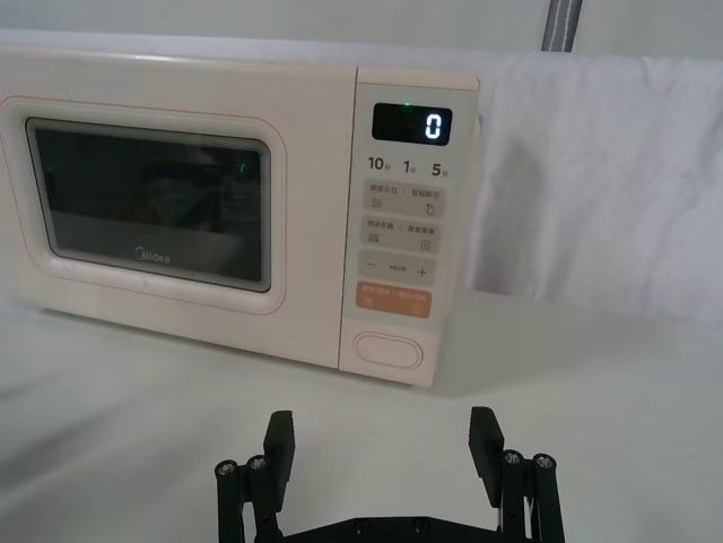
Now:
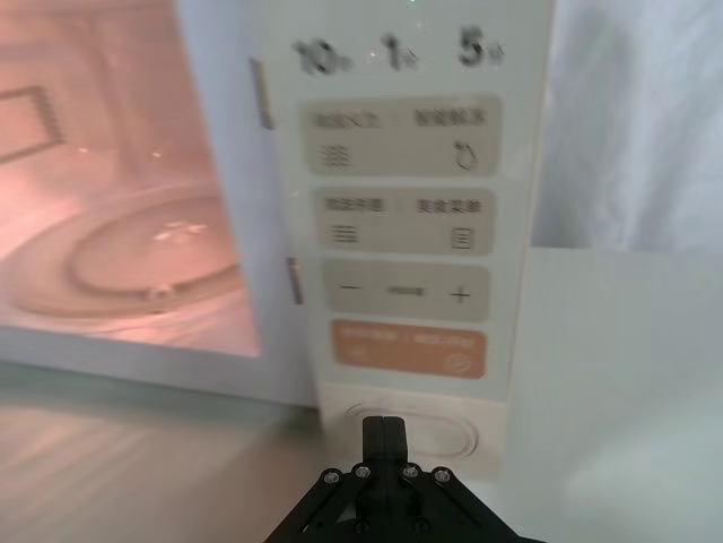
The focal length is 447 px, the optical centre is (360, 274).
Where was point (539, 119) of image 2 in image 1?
[459, 199]
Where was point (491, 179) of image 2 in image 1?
[440, 220]
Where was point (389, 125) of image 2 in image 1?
[401, 193]
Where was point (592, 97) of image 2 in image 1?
[519, 197]
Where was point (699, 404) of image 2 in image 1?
[550, 375]
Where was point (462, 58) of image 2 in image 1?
[432, 173]
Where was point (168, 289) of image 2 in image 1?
hidden
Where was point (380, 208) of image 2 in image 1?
[391, 227]
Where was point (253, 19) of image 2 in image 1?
[354, 145]
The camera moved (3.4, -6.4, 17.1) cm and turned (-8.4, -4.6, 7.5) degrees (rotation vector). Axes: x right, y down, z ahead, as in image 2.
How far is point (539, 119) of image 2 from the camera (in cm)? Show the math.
In image 1: (459, 199)
Lens distortion: small
Without the rotation = (459, 199) rotated by (8.4, 4.6, -7.5) degrees = (486, 111)
Disparity in x = 486 - 539 = -53 px
Pixels from centre = 486 - 360 = 126 px
Depth = (focal length · move right - pixels from centre · move ahead) / disparity = (447 · 3.4 - 126 · 17.1) / (-53) = (1519.8 - 2154.6) / (-53) = -634.8 / (-53) = 12.0 cm
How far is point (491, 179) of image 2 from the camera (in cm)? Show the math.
In image 1: (440, 220)
Lens distortion: small
Without the rotation = (440, 220) rotated by (8.4, 4.6, -7.5) degrees = (468, 137)
Disparity in y = 137 - 179 = -42 px
Pixels from centre = 137 - 274 = -137 px
Depth = (focal length · move down - pixels from centre · move ahead) / disparity = (447 · (-6.4) - (-137) · 17.1) / (-42) = (-2860.8 - (-2342.7)) / (-42) = -518.1 / (-42) = 12.3 cm
